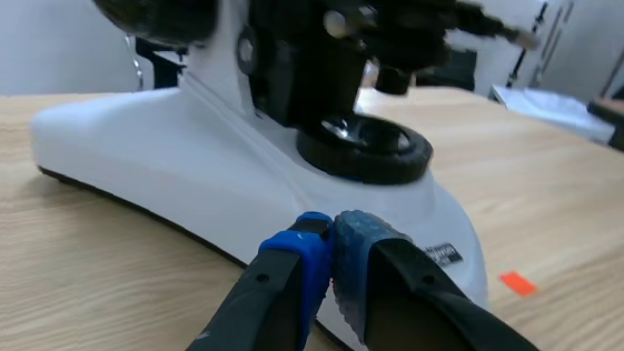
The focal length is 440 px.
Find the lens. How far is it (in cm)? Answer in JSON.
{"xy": [368, 147], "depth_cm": 18.8}
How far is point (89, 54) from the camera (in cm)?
118.0
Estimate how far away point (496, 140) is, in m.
0.53
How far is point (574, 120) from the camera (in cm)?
139.4
